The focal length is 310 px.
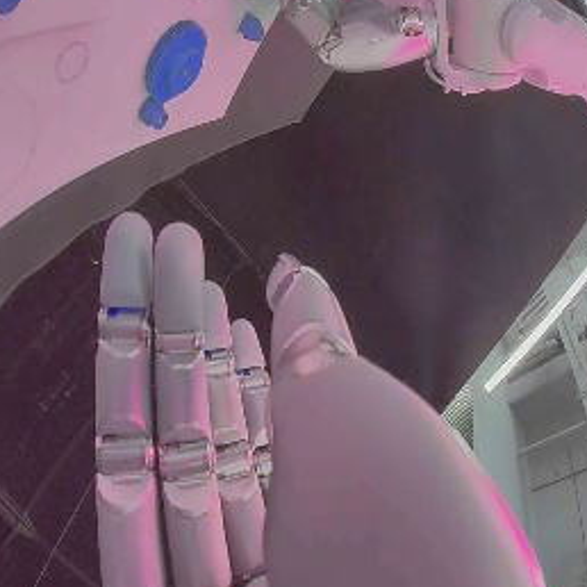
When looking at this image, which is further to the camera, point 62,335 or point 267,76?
point 62,335

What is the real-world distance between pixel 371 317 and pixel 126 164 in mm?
1098

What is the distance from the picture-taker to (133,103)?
9.26 inches

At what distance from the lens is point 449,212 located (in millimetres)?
1107

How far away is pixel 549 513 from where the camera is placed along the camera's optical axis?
5.535 ft

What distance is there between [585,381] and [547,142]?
169.7 cm

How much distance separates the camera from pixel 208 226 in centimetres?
100.4

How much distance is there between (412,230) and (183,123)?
0.997 metres

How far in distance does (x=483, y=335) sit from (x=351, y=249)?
0.678m

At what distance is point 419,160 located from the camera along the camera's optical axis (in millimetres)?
1075

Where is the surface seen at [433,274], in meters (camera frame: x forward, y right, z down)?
(1.173, 0.561, -0.080)

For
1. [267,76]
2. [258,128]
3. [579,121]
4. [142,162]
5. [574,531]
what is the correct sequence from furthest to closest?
[574,531] > [579,121] > [258,128] > [267,76] > [142,162]

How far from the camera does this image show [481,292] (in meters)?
1.162

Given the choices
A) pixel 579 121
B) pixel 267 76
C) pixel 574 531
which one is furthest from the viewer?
pixel 574 531

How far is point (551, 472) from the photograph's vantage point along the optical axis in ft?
6.012

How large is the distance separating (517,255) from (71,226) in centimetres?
143.6

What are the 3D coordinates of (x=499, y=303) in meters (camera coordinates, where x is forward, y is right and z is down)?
(1.162, 0.895, -0.002)

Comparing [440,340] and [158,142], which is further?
[440,340]

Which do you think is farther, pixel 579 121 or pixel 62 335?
pixel 579 121

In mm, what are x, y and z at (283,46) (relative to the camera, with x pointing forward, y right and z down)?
(403, -22, -284)

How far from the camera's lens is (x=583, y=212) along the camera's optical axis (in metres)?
1.015

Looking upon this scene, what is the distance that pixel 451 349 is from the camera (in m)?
1.240

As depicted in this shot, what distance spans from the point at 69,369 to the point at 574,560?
3182mm
